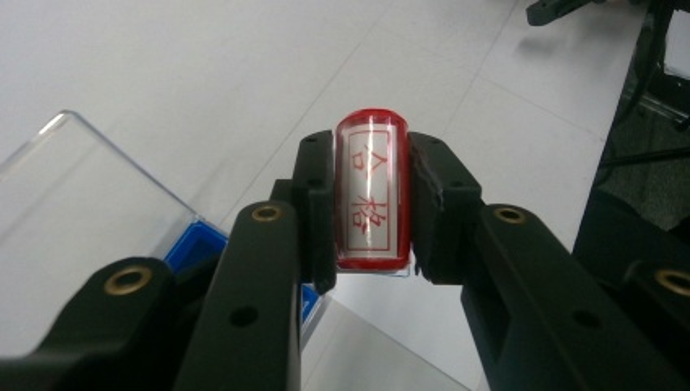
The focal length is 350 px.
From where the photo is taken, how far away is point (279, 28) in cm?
27.9

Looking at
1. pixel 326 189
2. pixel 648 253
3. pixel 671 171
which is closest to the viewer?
pixel 326 189

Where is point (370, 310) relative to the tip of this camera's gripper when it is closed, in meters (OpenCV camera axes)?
(0.010, 0.071, 0.096)

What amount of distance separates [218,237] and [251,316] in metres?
0.15

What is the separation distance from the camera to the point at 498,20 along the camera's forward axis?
0.30 meters

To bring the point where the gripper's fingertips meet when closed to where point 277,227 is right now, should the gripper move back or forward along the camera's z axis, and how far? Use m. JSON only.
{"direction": "back", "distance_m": 0.033}

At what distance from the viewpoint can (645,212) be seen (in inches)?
40.68

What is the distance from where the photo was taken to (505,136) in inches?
10.15

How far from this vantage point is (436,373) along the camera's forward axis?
0.636 feet

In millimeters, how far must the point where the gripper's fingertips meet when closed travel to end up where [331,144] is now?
14

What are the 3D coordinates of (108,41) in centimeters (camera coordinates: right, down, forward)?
(-17.8, -11.6, 26.2)

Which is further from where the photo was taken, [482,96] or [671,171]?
[671,171]

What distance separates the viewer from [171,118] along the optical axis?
0.794 feet

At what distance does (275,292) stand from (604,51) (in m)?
0.37

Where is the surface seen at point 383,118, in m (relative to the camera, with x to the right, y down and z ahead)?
(0.011, -0.023, 0.105)

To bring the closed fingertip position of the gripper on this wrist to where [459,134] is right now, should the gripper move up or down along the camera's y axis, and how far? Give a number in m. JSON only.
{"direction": "up", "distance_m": 0.040}

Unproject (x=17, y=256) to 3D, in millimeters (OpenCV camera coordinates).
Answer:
(-187, 35, 200)

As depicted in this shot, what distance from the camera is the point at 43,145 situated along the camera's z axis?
0.745 ft

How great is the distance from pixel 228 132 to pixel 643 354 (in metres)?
0.24

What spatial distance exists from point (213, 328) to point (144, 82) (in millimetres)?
256

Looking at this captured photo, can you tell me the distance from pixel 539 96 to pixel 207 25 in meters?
0.27

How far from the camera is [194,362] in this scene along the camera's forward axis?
47 mm

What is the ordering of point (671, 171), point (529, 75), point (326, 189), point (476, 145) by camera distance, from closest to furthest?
point (326, 189), point (476, 145), point (529, 75), point (671, 171)

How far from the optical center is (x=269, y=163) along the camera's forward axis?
0.23 metres

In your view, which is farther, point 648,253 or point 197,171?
point 648,253

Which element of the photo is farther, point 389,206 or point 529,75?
point 529,75

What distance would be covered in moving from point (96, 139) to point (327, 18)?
192mm
